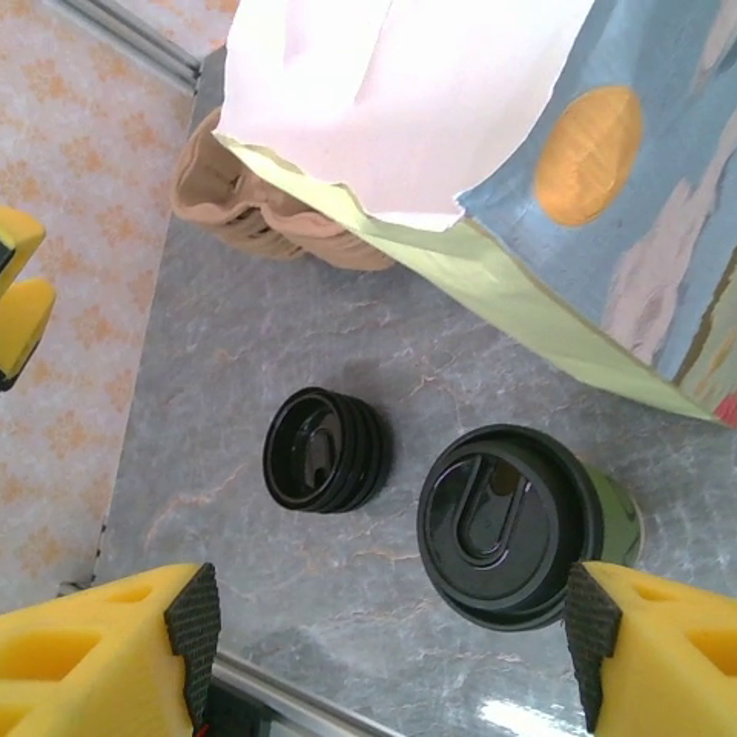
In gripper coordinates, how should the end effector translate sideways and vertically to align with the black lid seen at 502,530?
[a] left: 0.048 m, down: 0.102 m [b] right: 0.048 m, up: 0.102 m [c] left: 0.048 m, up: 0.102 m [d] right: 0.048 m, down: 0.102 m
d
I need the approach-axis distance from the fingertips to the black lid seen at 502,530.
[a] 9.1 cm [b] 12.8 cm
b
